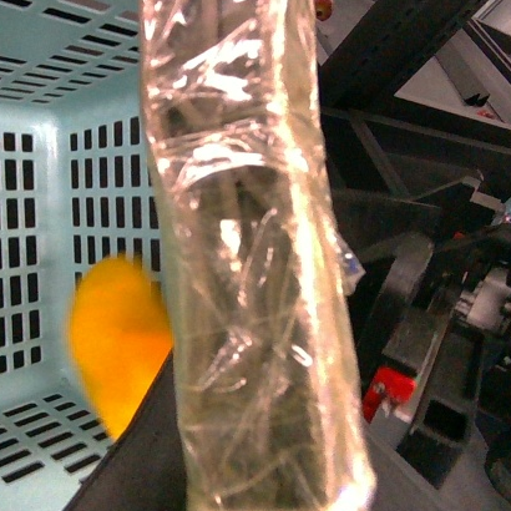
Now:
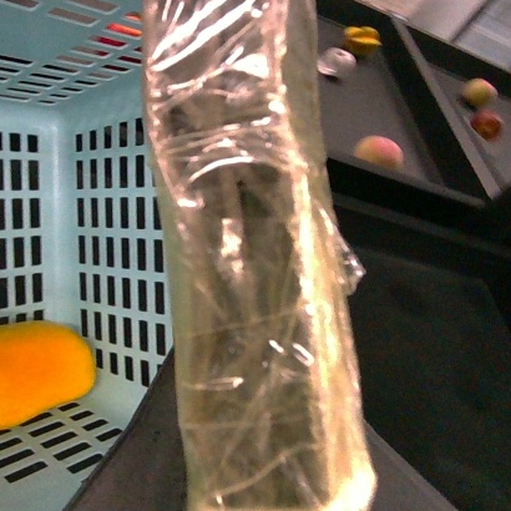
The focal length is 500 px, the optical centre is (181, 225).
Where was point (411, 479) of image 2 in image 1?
on the gripper
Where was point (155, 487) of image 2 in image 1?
on the gripper
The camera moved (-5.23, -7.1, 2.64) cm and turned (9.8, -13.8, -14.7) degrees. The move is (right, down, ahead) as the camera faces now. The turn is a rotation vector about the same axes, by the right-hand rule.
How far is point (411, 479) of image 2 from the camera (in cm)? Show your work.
Match in image 1: it moves with the camera, so can't triangulate
Estimated depth ~ 6.2 cm
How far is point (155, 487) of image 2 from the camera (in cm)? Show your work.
Match in image 1: it moves with the camera, so can't triangulate
Estimated depth ~ 5.8 cm
